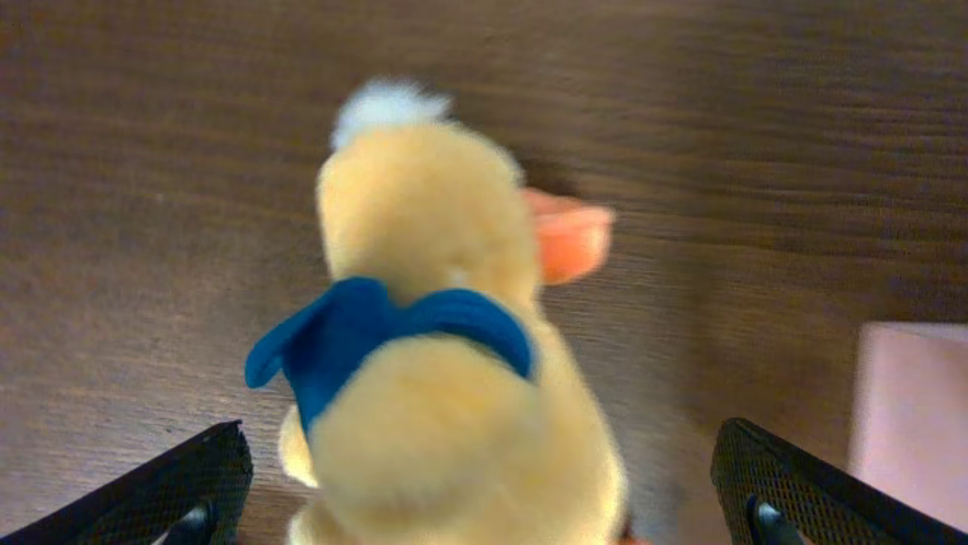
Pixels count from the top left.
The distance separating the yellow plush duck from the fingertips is 3.0cm.
